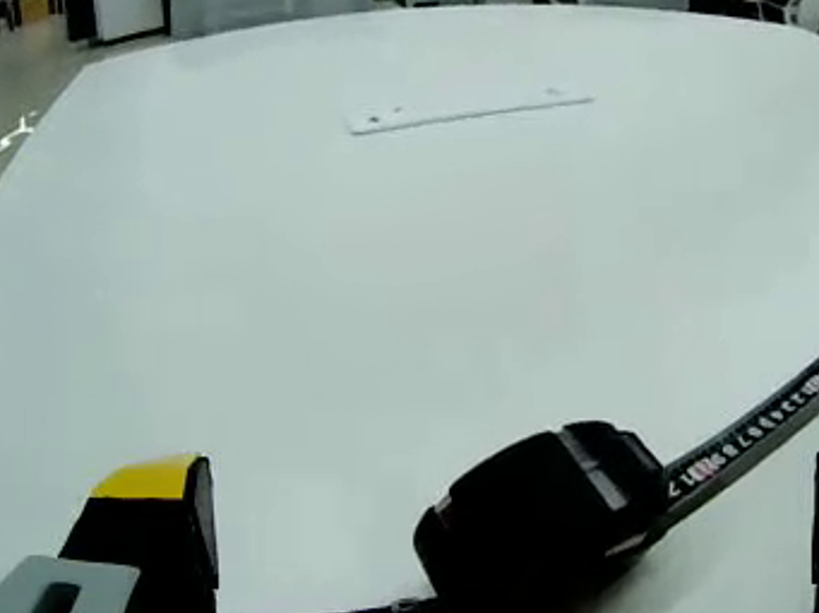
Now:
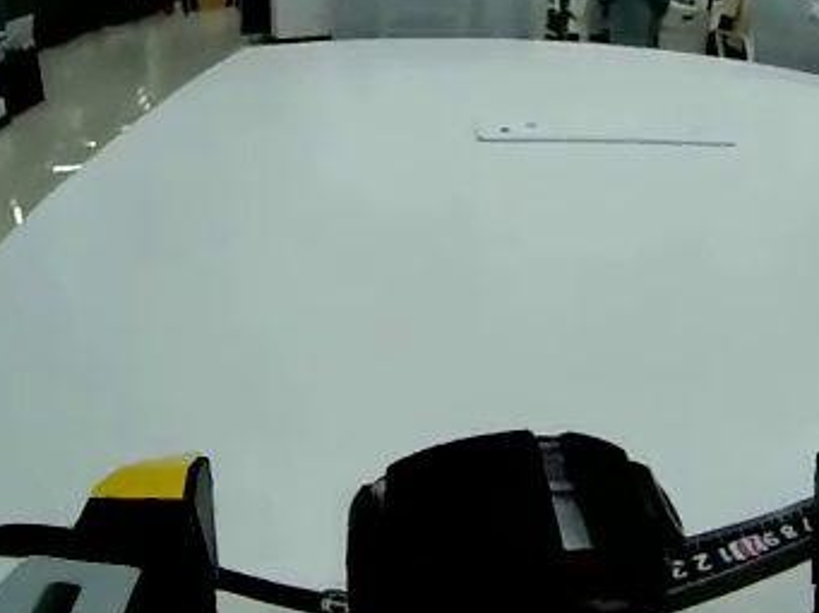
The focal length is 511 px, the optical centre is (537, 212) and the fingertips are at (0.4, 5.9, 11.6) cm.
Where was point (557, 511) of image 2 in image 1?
[595, 483]
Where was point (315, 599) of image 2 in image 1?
out of view
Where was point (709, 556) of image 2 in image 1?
[676, 482]
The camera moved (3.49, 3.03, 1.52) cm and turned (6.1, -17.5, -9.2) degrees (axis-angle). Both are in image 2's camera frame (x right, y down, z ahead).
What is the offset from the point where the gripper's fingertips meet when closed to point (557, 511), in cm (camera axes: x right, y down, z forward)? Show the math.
In image 1: (595, 483)
Lens distortion: large, but it mostly cancels out here
With the camera's turn undone = (595, 483) rotated by (-6.1, 17.5, 9.2) degrees = (716, 602)
Shift in x = 716 − 557 = 159 px
Pixels from centre = 716 − 537 = 179 px
Depth = (focal length × move right − pixels from centre × move ahead) ÷ shift = (511 × 3.49 − 179 × 1.52) ÷ 159 = (1783.39 − 272.08) ÷ 159 = 1511.31 ÷ 159 = 9.5 cm
Right of the camera ≈ 0.4 cm
Down from the camera ≈ 6.3 cm
Offset = (right, down, depth) − fingertips = (0.4, 6.3, 9.5) − (0.4, 5.9, 11.6) = (0.0, 0.4, -2.1) cm
Between the fingers? yes
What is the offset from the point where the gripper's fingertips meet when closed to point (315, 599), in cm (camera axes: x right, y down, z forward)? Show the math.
In image 1: out of view, so can't triangulate
Depth by eye ≈ 12.3 cm
Right of the camera ≈ -7.5 cm
Down from the camera ≈ 13.0 cm
Offset = (right, down, depth) − fingertips = (-7.5, 13.0, 12.3) − (0.4, 5.9, 11.6) = (-7.9, 7.1, 0.7) cm
Between the fingers? no
